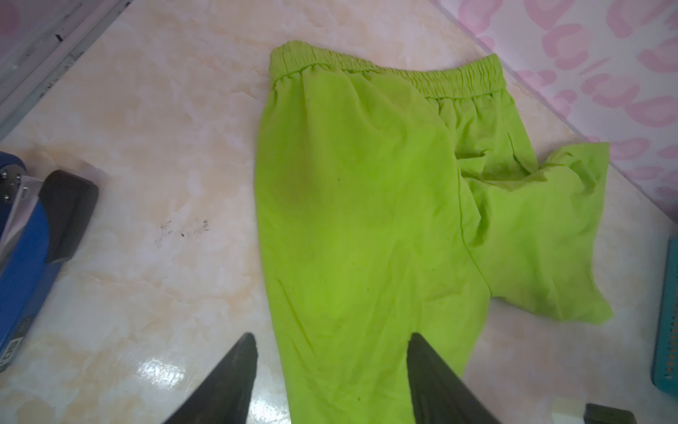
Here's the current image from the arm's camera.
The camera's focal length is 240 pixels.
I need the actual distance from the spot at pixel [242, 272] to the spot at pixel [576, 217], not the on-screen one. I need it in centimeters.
Roughly 48.5 cm in a straight line.
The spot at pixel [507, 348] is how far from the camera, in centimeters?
32.1 cm from the camera.
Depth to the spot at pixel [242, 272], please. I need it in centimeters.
Approximately 23.8 cm.
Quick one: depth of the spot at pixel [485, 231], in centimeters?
29.1 cm from the camera.
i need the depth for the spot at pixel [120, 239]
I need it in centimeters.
The depth is 21.3 cm.
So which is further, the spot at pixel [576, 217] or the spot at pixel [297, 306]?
I think the spot at pixel [576, 217].
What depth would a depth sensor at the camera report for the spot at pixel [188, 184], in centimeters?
23.4 cm or so.
